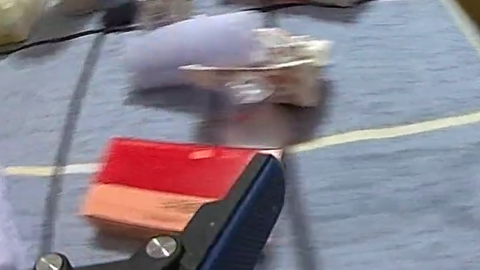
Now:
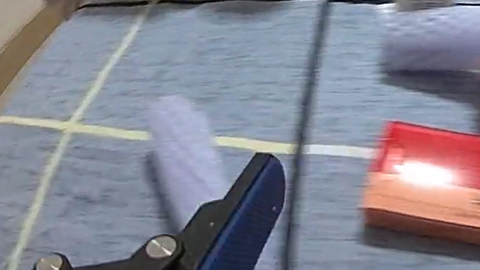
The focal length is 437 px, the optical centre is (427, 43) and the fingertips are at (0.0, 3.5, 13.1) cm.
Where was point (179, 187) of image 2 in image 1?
out of view
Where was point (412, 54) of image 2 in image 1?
[140, 74]
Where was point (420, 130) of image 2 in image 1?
[134, 143]
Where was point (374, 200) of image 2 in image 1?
[91, 208]
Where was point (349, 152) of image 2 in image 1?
[93, 168]
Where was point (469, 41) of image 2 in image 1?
[175, 54]
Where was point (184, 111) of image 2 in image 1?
out of view
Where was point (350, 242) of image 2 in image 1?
[85, 246]
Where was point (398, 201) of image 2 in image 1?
[107, 207]
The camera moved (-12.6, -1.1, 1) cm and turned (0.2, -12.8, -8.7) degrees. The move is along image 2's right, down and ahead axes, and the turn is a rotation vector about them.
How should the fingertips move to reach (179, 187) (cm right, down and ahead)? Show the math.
Same point in image 1: out of view, so can't triangulate
Depth ≈ 17.4 cm
Right of the camera ≈ -11.7 cm
Down from the camera ≈ 6.8 cm
From the fingertips = (right, down, depth) - fingertips = (-11.7, 6.8, 17.4) - (0.0, 3.5, 13.1) = (-11.7, 3.3, 4.3) cm
Between the fingers? no
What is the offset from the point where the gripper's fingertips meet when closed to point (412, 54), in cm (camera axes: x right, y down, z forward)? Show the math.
Same point in image 1: (140, 74)
Lens distortion: too large to triangulate
Depth ≈ 28.4 cm
Right of the camera = (x - centre x) × depth / focal length = (412 - 427) × 28.4 / 437 = -1.0 cm
Down from the camera = (y - centre y) × depth / focal length = (54 - 43) × 28.4 / 437 = 0.7 cm
From the fingertips = (right, down, depth) - fingertips = (-1.0, 0.7, 28.4) - (0.0, 3.5, 13.1) = (-1.0, -2.8, 15.3) cm
Between the fingers? no
